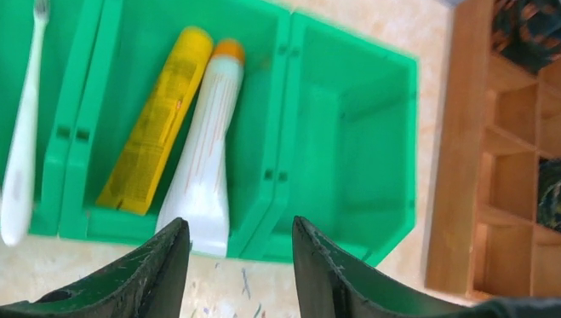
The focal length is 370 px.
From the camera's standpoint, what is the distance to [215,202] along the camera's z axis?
24.5cm

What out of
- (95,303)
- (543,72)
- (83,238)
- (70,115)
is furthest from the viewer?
(543,72)

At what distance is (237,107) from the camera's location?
0.290 m

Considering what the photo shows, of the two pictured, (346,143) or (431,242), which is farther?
(431,242)

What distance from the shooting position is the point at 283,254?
282 mm

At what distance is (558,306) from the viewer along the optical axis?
1.37 inches

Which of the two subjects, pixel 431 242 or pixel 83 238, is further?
pixel 431 242

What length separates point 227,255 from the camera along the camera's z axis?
0.844 feet

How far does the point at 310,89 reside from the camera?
0.357m

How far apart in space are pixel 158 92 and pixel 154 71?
3.5cm

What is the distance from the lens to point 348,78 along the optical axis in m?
0.346

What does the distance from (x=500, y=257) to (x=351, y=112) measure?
0.767 ft

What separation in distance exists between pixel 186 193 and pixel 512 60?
398mm

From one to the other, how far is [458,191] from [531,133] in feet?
0.420

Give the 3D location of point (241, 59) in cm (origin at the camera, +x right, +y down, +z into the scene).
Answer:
(-3.1, -7.8, 29.1)

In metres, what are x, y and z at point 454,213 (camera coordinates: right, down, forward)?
(0.173, 0.055, 0.380)

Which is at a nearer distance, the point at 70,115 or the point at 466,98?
the point at 70,115

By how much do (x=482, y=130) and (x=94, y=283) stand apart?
1.309 ft

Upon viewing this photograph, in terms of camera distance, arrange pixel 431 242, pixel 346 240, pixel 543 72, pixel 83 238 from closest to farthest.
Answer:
pixel 83 238 < pixel 346 240 < pixel 431 242 < pixel 543 72

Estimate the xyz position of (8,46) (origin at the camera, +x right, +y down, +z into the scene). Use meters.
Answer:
(-0.192, -0.080, 0.246)

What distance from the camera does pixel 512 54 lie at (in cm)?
42.9

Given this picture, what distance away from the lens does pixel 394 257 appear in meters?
0.371

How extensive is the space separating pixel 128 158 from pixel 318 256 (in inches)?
7.27
